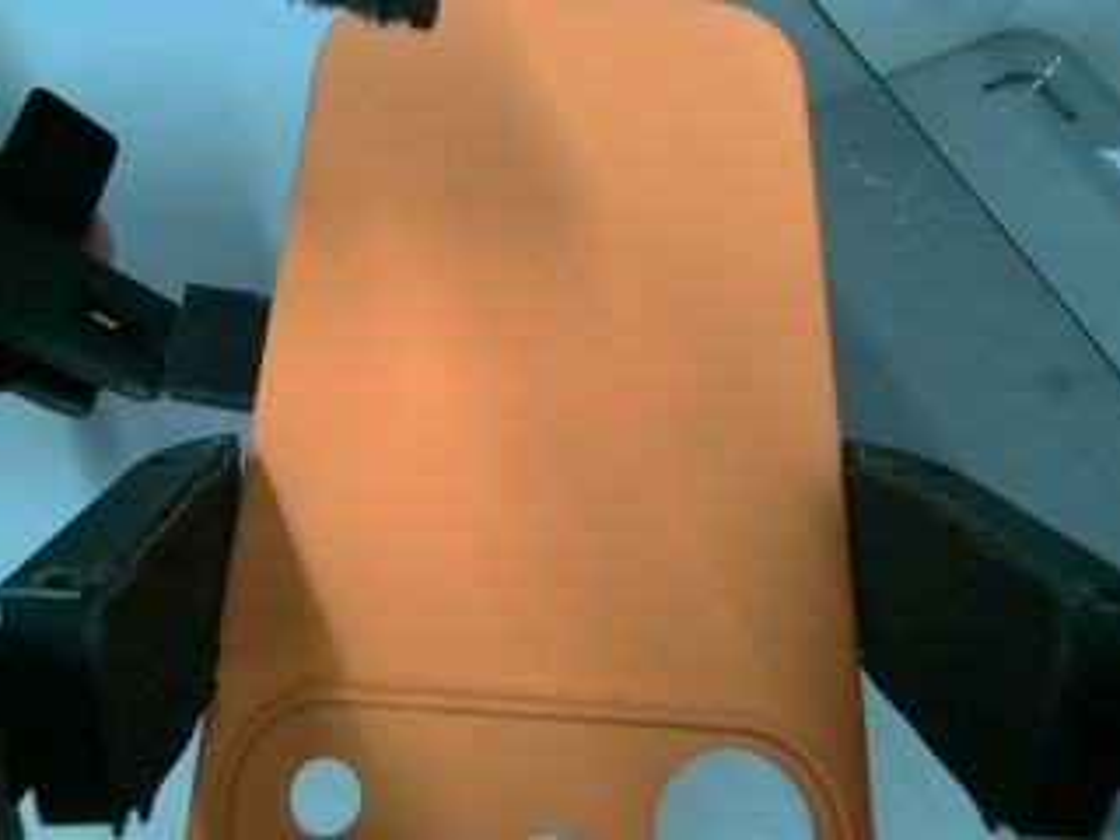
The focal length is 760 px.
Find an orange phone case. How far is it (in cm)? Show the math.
Location: (544, 610)
Opposite edges: (253, 420), (834, 420)
Apparent size = 834 - 253 = 581 px
Real size: about 6.4 cm
Depth = focal length * real size / apparent size = 760 * 6.4 / 581 = 8.4 cm
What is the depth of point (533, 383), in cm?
8.4
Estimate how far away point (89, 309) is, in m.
0.13
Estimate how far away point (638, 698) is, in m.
0.08
